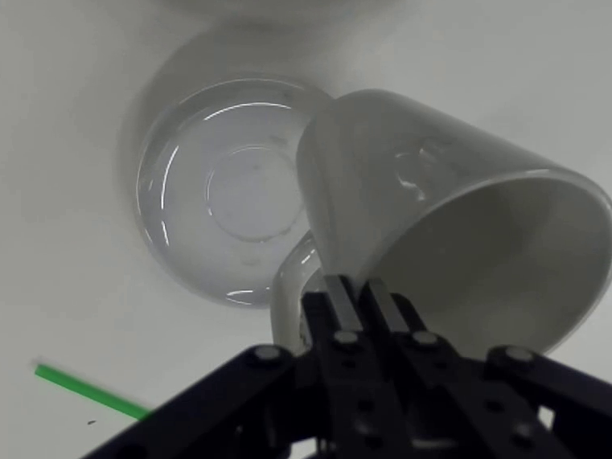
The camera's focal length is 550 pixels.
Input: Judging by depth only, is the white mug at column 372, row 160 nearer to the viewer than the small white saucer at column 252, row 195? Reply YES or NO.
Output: YES
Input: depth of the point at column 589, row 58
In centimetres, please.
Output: Somewhere near 31.7 cm.
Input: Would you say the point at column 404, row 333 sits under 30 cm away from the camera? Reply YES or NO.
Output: YES
